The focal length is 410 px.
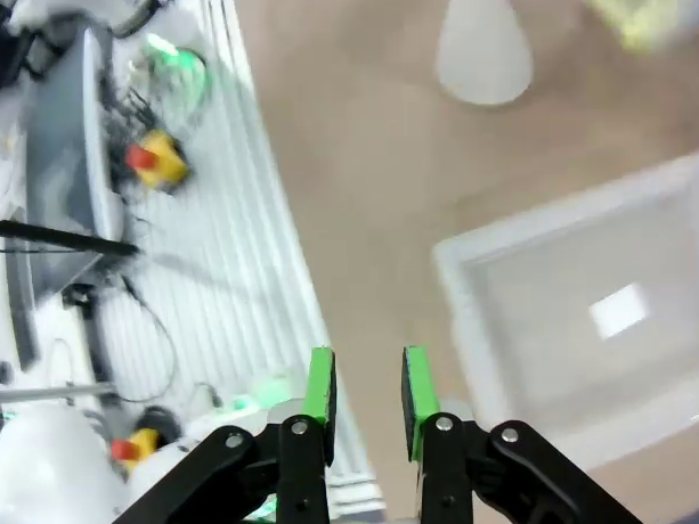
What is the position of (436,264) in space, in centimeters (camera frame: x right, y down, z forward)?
(8.5, 0.3, 39.9)

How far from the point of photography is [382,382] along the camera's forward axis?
15.77 inches

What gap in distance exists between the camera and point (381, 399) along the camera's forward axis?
1.308 ft

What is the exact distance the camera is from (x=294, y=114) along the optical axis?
0.471 meters

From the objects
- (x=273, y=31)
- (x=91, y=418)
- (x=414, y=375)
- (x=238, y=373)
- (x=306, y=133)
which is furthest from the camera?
(x=91, y=418)

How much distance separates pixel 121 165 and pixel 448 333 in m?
0.702

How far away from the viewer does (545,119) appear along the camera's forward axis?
0.380 metres

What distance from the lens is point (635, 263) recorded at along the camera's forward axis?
33.4cm

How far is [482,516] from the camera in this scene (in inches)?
13.60

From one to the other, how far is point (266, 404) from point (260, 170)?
0.366 m

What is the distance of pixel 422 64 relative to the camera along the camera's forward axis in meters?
0.429

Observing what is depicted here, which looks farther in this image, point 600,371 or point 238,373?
point 238,373

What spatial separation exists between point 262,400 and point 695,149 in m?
0.653

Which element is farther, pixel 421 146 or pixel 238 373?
pixel 238 373

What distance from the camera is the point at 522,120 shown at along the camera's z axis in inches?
15.26

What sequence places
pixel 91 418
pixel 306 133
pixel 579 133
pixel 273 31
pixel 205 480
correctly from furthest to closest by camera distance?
pixel 91 418, pixel 273 31, pixel 306 133, pixel 579 133, pixel 205 480

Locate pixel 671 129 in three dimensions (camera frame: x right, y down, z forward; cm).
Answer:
(34.6, -14.6, 33.3)

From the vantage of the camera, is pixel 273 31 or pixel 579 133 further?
pixel 273 31

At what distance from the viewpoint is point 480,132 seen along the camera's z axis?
40.0 centimetres

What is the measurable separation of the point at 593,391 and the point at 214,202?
1.998 feet

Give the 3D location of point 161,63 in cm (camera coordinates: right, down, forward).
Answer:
(-37.6, -40.0, 70.3)

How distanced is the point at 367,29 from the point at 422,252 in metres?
0.288

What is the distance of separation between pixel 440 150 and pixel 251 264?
0.349 metres
